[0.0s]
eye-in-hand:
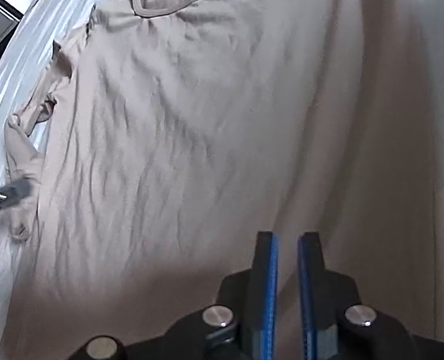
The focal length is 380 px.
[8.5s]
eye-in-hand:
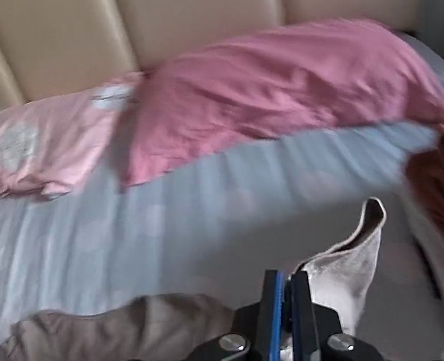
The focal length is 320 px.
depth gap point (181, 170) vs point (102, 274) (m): 0.12
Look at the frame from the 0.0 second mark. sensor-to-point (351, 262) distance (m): 0.15
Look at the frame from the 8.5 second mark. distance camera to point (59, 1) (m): 0.76
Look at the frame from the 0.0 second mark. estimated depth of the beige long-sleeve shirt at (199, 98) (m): 0.25
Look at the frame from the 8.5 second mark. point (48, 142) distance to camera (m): 0.80
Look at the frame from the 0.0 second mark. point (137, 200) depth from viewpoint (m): 0.25
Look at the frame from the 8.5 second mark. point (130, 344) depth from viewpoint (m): 0.42
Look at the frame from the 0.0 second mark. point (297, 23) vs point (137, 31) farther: point (137, 31)
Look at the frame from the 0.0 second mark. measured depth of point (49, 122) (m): 0.43
